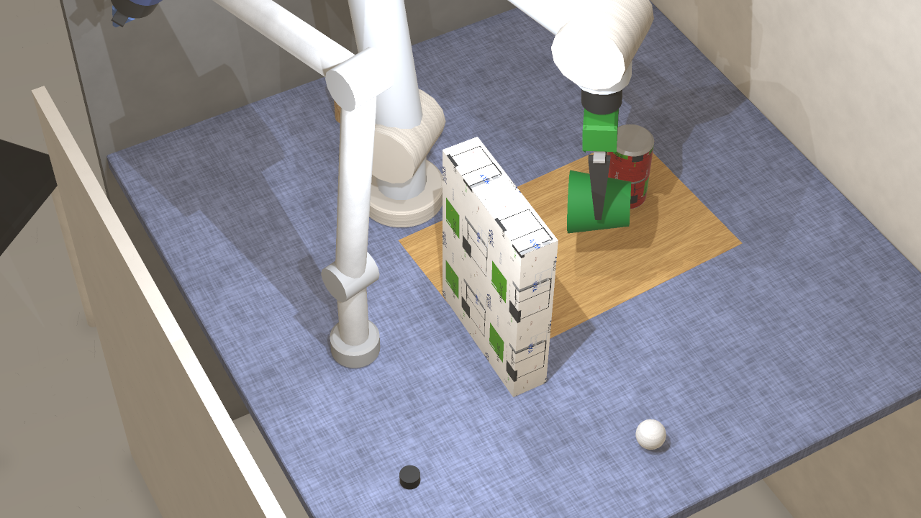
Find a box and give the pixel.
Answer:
[497,265]

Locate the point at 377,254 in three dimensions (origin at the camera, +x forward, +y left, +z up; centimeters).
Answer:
(224.3, 12.2, 0.7)

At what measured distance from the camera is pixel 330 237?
226.4 cm

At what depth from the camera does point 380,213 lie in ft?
7.415

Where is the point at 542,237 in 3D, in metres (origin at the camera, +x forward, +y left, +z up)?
(1.872, -0.100, 0.027)

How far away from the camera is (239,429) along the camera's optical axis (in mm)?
3002

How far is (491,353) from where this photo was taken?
2091mm

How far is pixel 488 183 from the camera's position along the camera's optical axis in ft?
6.337

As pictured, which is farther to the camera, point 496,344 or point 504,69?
point 504,69

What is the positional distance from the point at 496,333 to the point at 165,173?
63.3 centimetres

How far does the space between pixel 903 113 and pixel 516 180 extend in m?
0.579

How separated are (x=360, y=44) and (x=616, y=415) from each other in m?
0.610

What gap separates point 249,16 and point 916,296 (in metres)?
1.049

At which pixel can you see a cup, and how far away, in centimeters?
(585,206), 210.2 centimeters

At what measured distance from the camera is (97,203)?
209.1 cm

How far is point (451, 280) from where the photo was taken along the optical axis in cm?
213.1

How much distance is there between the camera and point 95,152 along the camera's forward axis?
350.4cm

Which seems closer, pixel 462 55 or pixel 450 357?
pixel 450 357
